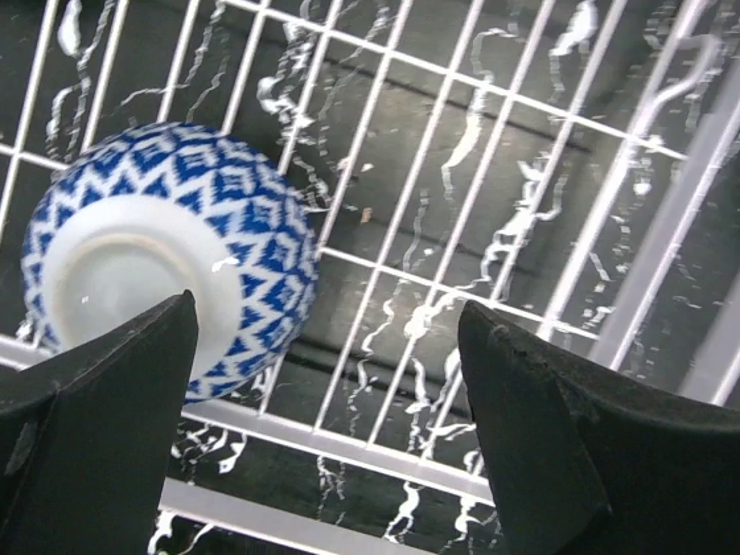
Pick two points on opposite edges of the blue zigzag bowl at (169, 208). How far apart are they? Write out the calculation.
True size ≈ 10.4 cm
Edges: (38, 205), (310, 306)
Size in the image = √((310 − 38)² + (306 − 205)²) = 290 px
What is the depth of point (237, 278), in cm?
17.4
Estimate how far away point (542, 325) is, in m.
0.272
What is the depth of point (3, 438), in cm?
6.3
